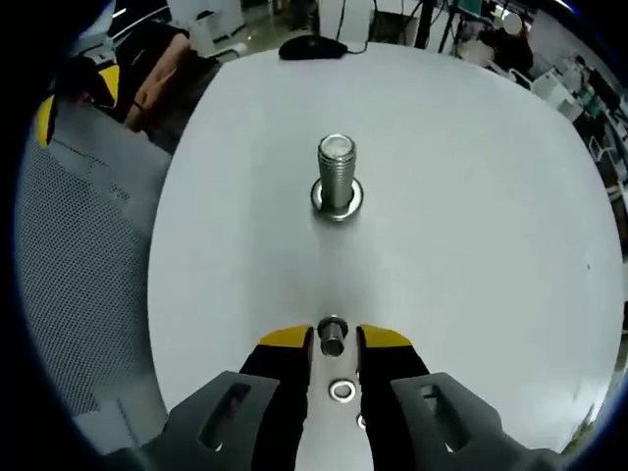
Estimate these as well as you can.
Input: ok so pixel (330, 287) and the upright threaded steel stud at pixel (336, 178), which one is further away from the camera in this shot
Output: Pixel (330, 287).
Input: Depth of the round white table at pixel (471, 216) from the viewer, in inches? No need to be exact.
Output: Approx. 6 inches.
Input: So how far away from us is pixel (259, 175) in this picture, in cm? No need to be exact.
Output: Approx. 17 centimeters.
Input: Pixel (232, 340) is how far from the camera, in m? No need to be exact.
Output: Approx. 0.13 meters.
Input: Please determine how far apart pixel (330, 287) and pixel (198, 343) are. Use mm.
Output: Approx. 117 millimeters.
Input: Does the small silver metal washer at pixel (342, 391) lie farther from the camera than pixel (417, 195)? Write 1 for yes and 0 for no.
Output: 0
